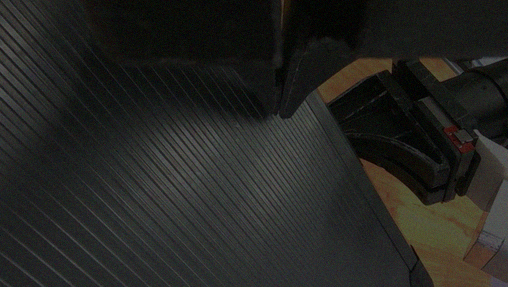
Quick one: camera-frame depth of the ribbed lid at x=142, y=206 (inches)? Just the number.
4.5
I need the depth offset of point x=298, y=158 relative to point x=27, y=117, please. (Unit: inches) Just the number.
2.4
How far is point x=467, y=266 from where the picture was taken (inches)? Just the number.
18.1
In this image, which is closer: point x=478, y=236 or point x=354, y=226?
point x=478, y=236
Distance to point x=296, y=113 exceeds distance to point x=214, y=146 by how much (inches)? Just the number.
1.1
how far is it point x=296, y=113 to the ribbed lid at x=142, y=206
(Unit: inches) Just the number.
3.5
